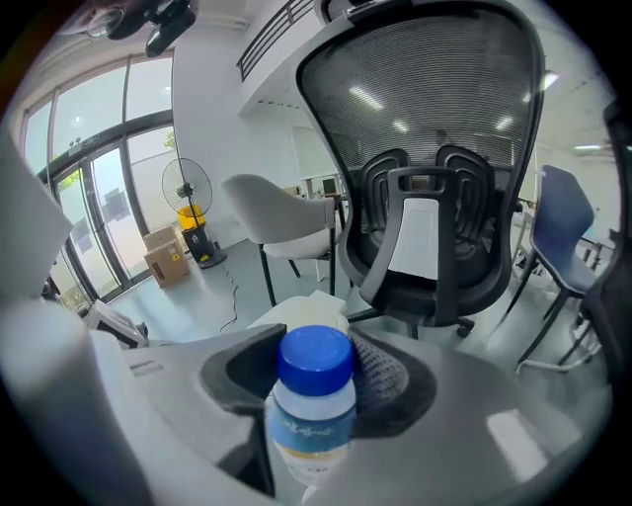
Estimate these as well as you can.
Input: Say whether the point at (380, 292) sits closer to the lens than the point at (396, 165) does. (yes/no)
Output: no
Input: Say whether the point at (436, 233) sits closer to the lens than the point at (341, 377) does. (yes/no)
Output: no
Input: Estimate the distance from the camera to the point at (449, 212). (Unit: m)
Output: 0.201 m
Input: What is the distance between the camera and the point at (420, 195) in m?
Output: 0.219 m
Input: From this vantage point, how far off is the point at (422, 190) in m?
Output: 0.220 m
